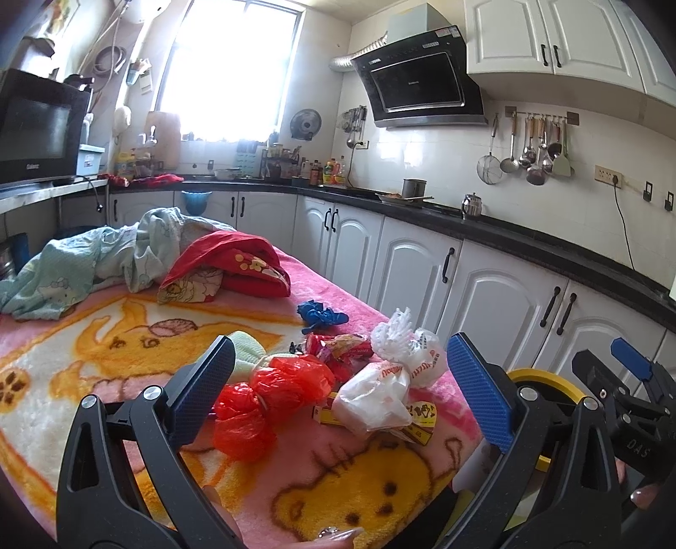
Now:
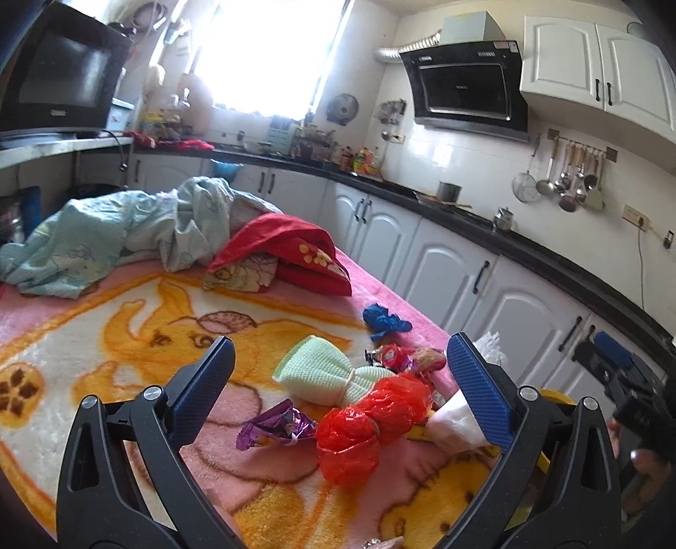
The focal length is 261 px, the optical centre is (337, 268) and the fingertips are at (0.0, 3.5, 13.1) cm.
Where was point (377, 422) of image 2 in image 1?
[262, 398]
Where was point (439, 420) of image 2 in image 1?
[337, 401]
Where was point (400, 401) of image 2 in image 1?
[284, 378]
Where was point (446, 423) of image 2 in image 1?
[341, 403]
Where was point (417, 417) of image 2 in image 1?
[309, 395]
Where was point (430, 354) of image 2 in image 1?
[346, 339]
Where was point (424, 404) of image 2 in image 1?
[316, 383]
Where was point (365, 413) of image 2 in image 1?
[251, 388]
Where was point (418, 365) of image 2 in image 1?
[331, 349]
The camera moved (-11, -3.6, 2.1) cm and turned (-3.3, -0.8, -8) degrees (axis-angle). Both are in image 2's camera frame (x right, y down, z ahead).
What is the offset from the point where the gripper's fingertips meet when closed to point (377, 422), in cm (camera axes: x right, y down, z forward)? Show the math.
In image 1: (262, 398)
Lens distortion: too large to triangulate
Estimated depth ≈ 18.7 cm
Right of the camera ≈ 3.3 cm
Down from the camera ≈ 12.8 cm
From the fingertips = (right, down, depth) − fingertips = (3.3, 12.8, 18.7) − (0.0, 3.5, 13.1) = (3.3, 9.3, 5.6) cm
Between the fingers? no
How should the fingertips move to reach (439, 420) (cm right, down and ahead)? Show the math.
In image 1: (337, 401)
Lens distortion: too large to triangulate
Estimated depth ≈ 20.3 cm
Right of the camera ≈ 9.6 cm
Down from the camera ≈ 14.4 cm
From the fingertips = (right, down, depth) − fingertips = (9.6, 14.4, 20.3) − (0.0, 3.5, 13.1) = (9.6, 10.9, 7.2) cm
Between the fingers? no
